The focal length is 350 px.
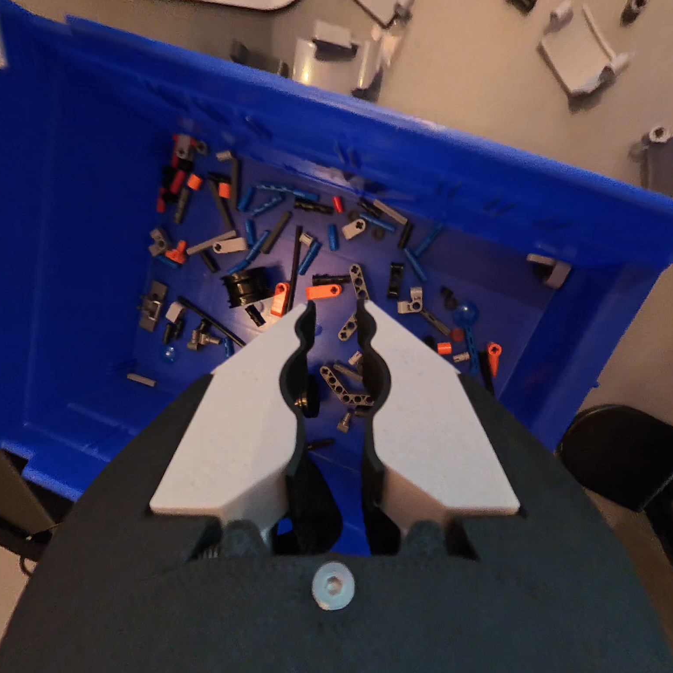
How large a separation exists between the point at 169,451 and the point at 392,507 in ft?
0.15

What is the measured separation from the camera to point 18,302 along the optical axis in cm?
18.3

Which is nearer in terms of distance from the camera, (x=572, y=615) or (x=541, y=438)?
(x=572, y=615)

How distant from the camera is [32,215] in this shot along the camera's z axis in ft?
0.57

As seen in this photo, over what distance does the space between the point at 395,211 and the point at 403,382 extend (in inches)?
6.11

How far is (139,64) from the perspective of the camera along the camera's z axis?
0.14m

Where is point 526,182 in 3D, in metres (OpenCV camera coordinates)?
(0.067, -0.054, 0.124)

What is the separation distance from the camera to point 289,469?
0.228 feet

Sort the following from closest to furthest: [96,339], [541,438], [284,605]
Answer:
[284,605]
[541,438]
[96,339]

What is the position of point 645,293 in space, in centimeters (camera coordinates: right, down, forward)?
(14.0, -2.0, 16.0)

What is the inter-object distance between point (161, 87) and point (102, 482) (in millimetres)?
170

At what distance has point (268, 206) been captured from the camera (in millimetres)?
227

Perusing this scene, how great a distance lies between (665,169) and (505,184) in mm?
115

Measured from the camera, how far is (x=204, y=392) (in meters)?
0.09

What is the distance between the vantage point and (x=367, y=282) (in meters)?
0.23

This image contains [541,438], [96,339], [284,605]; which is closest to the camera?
[284,605]

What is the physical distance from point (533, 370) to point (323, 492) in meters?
0.16

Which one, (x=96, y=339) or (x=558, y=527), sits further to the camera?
(x=96, y=339)

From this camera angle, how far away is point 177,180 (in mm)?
234

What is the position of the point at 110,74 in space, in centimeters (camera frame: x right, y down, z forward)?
(-10.6, -12.3, 16.6)

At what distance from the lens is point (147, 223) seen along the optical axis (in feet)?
0.79
